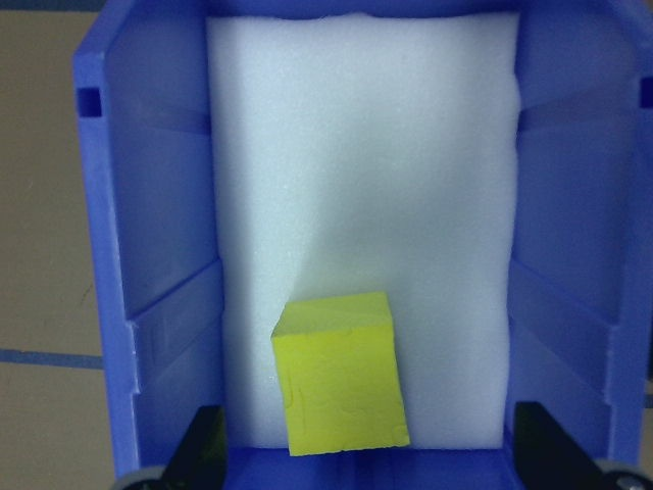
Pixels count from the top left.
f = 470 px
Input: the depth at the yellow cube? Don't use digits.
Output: nine inches
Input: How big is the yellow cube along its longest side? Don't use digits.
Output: three inches
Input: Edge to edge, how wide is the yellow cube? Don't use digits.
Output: two inches
